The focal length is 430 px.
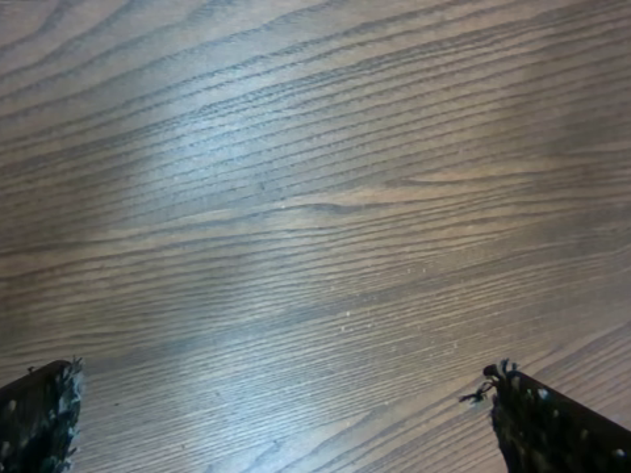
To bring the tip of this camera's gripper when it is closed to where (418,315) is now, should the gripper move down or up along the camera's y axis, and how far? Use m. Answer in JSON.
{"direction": "down", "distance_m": 0.024}

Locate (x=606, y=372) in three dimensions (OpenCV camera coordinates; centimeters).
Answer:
(26.8, 12.5, 40.4)

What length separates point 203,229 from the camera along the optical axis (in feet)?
0.824

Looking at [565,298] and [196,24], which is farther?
[565,298]

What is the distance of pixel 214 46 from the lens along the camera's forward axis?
0.238 m

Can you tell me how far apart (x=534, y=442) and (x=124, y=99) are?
23.3 cm

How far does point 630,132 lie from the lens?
0.365 metres

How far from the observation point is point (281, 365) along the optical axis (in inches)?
11.17

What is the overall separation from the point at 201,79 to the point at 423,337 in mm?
234

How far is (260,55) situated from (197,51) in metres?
0.036

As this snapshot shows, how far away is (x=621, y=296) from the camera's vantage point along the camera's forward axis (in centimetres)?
39.4

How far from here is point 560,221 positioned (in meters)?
0.353

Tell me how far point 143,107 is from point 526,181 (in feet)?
0.909

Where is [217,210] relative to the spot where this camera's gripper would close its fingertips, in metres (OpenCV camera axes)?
(-0.053, -0.049, 0.158)

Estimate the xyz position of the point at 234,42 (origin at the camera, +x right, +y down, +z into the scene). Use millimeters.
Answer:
(-47, -111, 241)

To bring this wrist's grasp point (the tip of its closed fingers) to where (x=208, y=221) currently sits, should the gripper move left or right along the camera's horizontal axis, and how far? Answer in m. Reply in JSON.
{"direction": "left", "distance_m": 0.058}

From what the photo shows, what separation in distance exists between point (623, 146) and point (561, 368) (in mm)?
195

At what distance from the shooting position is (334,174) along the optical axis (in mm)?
276

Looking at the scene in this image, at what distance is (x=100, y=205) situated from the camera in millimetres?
229

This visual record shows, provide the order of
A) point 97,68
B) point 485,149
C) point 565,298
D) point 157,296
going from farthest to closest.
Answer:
point 565,298, point 485,149, point 157,296, point 97,68

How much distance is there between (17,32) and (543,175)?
35.6 cm

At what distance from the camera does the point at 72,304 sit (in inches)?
9.10

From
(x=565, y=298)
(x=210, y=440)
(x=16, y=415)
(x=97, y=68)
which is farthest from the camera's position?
(x=565, y=298)

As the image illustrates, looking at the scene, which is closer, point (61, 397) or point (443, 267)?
point (61, 397)

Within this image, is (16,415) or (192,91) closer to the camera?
(16,415)

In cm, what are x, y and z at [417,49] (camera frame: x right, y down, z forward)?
(6.6, -12.3, 28.3)

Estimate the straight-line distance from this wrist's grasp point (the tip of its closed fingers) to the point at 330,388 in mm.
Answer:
218
